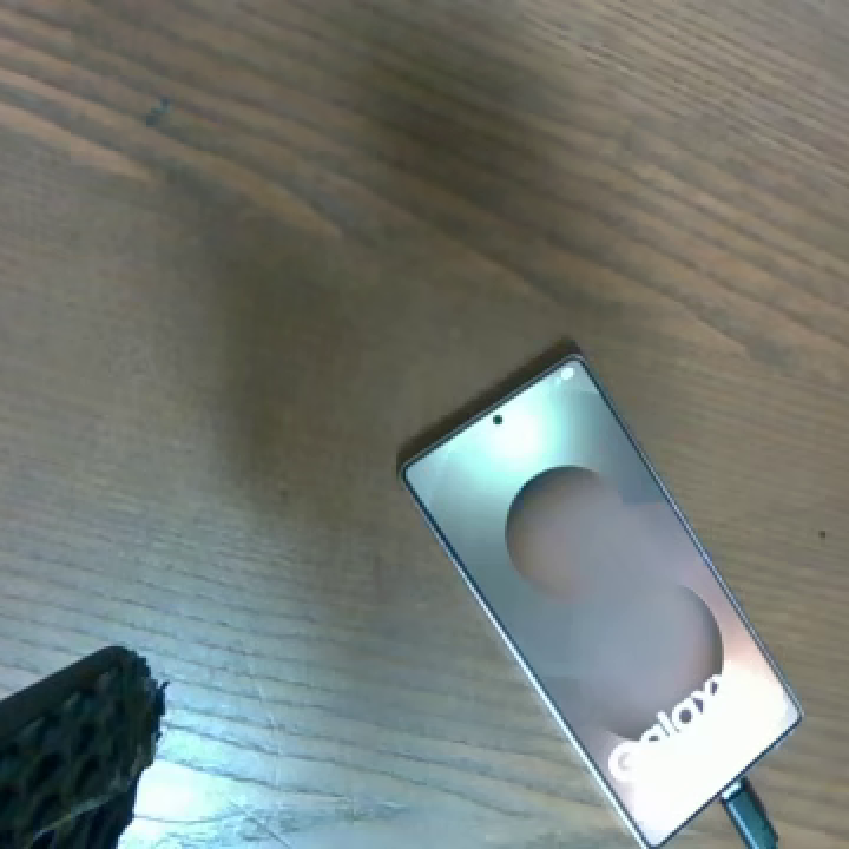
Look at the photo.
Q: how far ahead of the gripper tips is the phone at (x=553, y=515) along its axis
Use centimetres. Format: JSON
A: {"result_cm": 15.4}
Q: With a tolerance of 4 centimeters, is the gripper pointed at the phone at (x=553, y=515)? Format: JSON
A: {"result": false}
